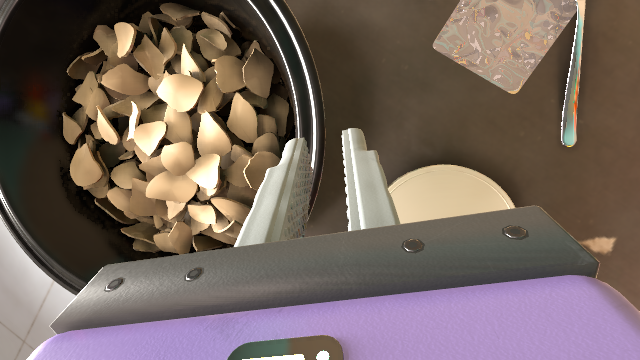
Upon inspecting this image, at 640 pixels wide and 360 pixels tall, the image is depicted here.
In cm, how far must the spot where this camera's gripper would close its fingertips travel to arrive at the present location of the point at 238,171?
13.4

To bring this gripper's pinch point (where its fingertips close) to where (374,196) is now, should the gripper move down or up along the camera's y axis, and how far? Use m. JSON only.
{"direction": "down", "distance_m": 0.022}

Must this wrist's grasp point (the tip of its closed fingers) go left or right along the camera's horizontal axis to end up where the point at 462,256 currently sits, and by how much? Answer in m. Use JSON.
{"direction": "right", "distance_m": 0.024}

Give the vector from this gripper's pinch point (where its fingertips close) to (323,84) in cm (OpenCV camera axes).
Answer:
(0.0, -9.1, 16.9)

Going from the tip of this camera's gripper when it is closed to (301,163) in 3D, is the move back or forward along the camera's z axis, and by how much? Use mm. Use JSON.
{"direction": "back", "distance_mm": 28}

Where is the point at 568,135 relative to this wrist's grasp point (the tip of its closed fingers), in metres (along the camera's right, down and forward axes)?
(0.244, -0.028, 0.130)

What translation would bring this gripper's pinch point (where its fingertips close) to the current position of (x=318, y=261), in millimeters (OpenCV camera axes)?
(-5, 34, -116)

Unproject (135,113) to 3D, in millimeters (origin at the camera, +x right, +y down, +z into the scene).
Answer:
(-173, -62, 294)

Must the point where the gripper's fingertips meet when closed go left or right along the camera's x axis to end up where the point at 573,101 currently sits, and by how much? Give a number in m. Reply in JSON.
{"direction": "right", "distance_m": 0.244}

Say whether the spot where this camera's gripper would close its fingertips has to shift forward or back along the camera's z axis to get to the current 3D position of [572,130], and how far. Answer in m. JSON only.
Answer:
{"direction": "forward", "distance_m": 0.129}

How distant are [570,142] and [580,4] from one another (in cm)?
12.6

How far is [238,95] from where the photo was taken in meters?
0.279

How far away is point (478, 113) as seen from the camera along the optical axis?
1.080ft

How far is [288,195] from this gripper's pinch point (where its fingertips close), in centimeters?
6.8

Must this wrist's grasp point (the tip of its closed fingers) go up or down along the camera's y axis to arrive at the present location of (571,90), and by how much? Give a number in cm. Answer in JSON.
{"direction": "up", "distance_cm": 7.1}

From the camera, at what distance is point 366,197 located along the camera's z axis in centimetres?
10.8

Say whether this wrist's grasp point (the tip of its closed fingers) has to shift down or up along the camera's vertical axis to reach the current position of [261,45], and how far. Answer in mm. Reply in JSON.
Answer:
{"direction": "up", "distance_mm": 119}

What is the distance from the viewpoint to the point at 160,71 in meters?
0.311
